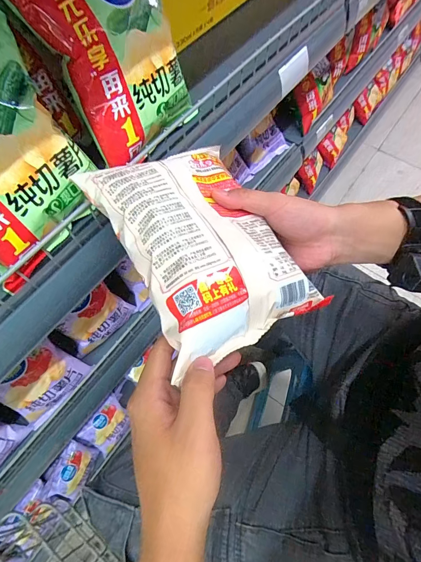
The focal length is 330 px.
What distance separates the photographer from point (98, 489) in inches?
18.85

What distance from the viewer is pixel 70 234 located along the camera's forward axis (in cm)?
33.6

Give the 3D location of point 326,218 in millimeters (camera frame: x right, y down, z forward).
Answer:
(108, -58, 308)

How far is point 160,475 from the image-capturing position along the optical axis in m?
0.202

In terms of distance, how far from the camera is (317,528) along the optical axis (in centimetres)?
38.5

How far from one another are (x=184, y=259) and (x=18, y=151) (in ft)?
0.550

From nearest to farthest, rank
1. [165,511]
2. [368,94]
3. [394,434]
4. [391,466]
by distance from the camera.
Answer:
1. [165,511]
2. [391,466]
3. [394,434]
4. [368,94]

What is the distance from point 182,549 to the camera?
195 mm

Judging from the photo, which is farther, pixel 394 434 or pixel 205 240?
pixel 394 434

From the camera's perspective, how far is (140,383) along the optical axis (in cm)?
24.0

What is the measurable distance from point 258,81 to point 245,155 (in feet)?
0.943

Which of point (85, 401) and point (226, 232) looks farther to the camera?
point (85, 401)

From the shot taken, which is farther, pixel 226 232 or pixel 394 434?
pixel 394 434

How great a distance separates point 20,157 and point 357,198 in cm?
132.7

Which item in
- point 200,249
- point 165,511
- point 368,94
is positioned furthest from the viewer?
point 368,94

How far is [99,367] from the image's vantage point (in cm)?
56.5

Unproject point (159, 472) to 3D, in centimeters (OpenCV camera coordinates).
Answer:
(-3.1, 11.8, 20.3)

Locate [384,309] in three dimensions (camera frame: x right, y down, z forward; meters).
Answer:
(0.260, 0.042, 0.495)

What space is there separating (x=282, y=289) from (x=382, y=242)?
0.129m

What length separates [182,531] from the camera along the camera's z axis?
0.197 metres

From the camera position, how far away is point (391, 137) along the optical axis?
1.385 metres

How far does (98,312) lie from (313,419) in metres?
0.353

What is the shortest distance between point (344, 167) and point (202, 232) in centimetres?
116.6
